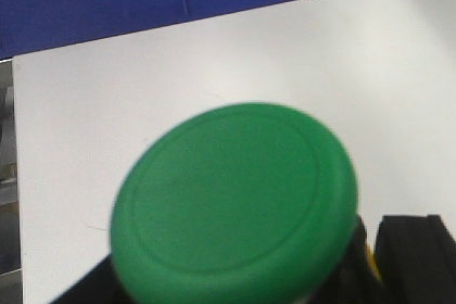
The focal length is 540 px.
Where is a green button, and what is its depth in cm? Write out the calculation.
Location: (233, 207)
Opposite edges: (110, 238), (358, 192)
Apparent size = √((358 - 110)² + (238 - 192)²) = 252 px
Physical size ≈ 3.7 cm
Depth = focal length × physical size / apparent size = 540 × 3.7 / 252 = 7.9 cm
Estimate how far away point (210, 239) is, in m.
0.07
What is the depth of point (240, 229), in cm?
7.5
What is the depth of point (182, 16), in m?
0.59
